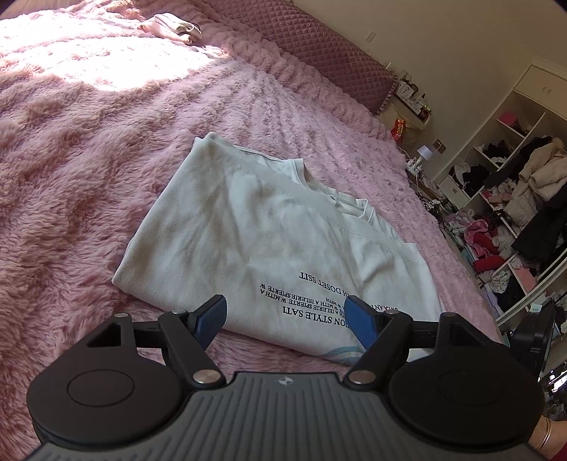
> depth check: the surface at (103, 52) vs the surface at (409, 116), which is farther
the surface at (409, 116)
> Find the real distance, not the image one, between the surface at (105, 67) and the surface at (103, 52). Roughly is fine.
12 centimeters
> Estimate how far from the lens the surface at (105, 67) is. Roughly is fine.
34 centimeters
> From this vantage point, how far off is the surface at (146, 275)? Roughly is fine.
18 centimeters
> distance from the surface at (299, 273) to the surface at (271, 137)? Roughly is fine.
35 centimeters
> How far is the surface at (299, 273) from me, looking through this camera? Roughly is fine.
28 centimeters
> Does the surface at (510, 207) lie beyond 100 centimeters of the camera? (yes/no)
yes
